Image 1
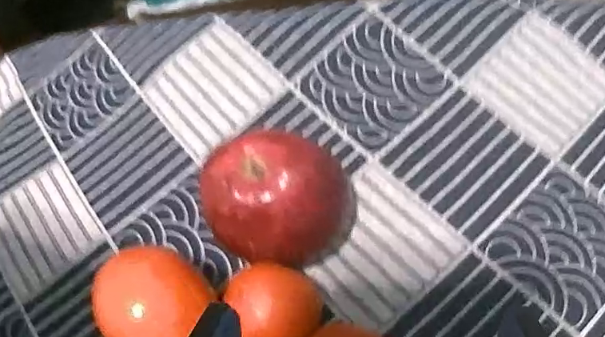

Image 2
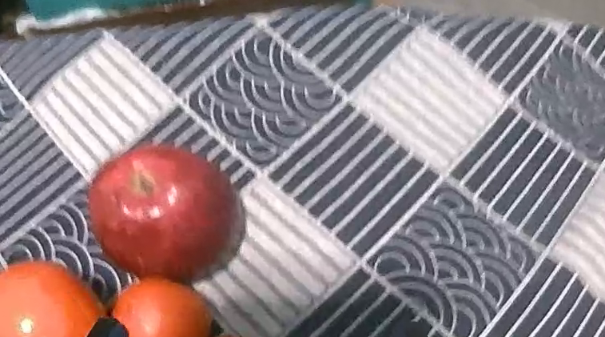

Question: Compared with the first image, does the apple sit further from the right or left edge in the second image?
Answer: right

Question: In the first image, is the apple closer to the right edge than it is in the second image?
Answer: yes

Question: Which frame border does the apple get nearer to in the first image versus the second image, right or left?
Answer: right

